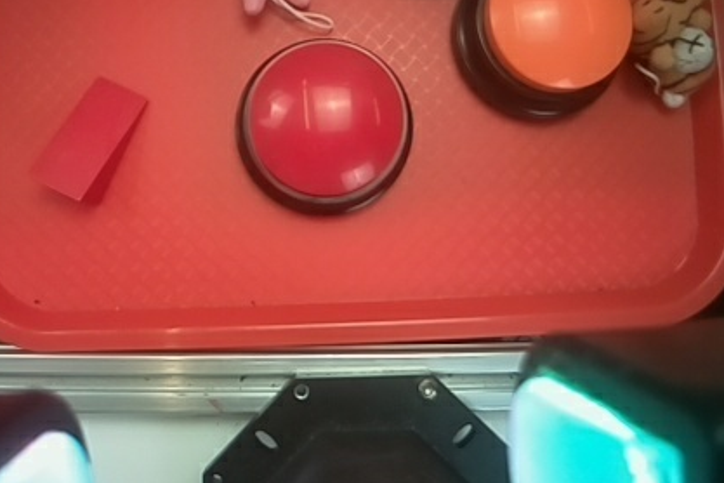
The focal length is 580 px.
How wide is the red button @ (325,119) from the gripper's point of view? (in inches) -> 3in
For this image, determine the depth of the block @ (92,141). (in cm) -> 28cm
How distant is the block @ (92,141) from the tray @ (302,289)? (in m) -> 0.13m
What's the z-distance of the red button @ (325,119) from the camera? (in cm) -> 27cm
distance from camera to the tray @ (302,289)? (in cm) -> 29cm
